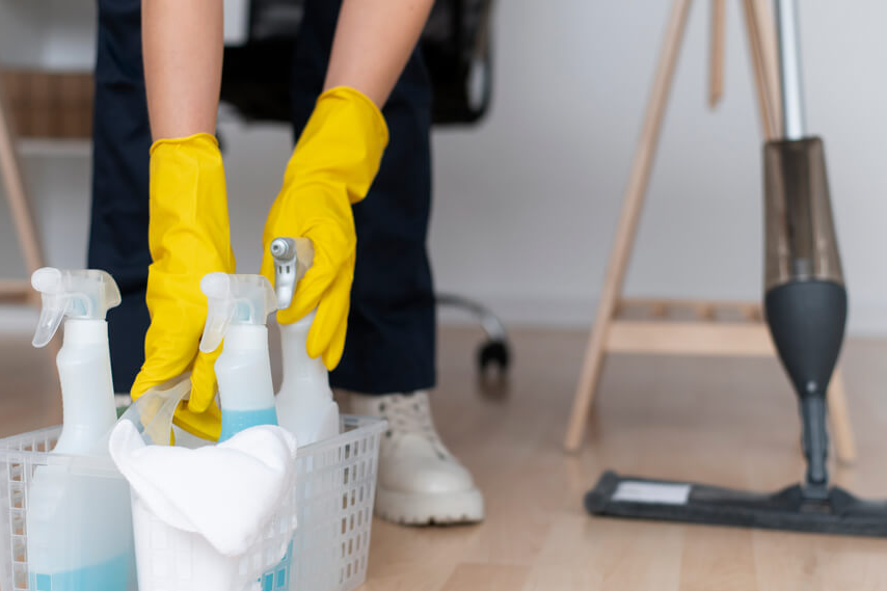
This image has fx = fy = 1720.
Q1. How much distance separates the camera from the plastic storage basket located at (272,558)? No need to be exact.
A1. That's 1.29 metres.

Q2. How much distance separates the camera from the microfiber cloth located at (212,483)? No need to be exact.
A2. That's 1.21 metres.

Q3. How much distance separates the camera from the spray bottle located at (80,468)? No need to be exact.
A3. That's 1.30 metres.

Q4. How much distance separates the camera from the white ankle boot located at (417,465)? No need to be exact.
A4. That's 1.72 metres.

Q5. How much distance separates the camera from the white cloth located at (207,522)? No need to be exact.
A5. That's 1.21 metres.

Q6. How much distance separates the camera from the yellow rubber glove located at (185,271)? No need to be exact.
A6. That's 1.42 metres.

